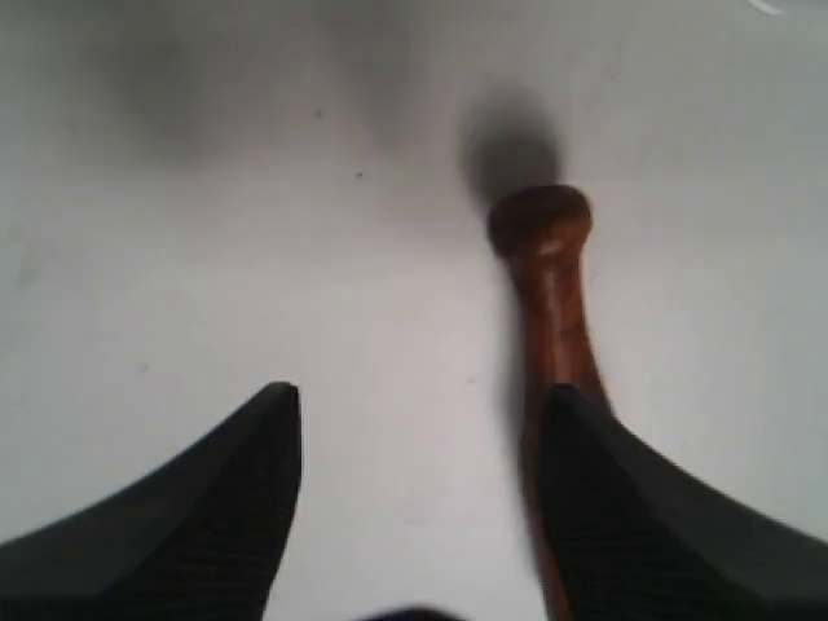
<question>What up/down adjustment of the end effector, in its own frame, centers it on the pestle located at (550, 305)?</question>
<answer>Estimate: 0.014 m up.</answer>
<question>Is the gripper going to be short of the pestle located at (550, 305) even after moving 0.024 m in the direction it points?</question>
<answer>yes</answer>
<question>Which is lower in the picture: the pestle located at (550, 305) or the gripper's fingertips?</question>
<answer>In the picture, the gripper's fingertips appear lower than the pestle located at (550, 305).</answer>
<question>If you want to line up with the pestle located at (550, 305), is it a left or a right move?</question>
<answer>It's right for the pestle located at (550, 305).</answer>
